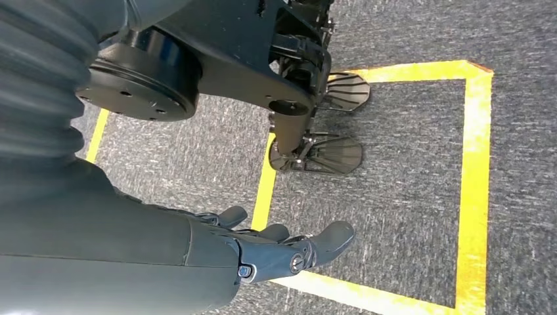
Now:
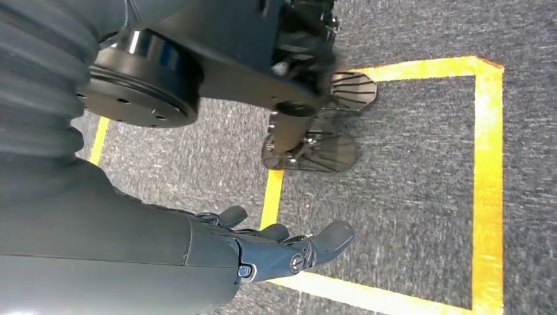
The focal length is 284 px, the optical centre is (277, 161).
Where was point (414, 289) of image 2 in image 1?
[400, 287]
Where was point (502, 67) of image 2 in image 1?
[492, 71]
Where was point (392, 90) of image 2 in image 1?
[385, 92]
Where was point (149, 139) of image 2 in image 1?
[146, 134]
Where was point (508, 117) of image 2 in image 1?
[495, 120]
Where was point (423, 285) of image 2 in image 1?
[408, 283]
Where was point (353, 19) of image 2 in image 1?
[349, 21]
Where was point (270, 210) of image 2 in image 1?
[262, 207]
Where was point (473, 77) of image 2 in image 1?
[464, 80]
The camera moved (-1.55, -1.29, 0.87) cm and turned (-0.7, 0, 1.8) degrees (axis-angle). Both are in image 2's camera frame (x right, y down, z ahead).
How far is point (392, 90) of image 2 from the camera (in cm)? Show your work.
Match in image 1: (385, 92)
Lens distortion: small
With the camera's turn undone = (385, 92) rotated by (0.7, 0, -1.8) degrees = (383, 85)
Parallax in x = 383 - 392 = -9 px, too small to triangulate
Depth ≈ 56.4 cm
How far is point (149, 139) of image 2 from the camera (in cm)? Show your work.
Match in image 1: (146, 134)
Lens distortion: small
With the camera's turn undone = (146, 134) rotated by (0.7, 0, -1.8) degrees = (145, 135)
Parallax in x = 145 - 149 = -4 px, too small to triangulate
Depth ≈ 87.2 cm
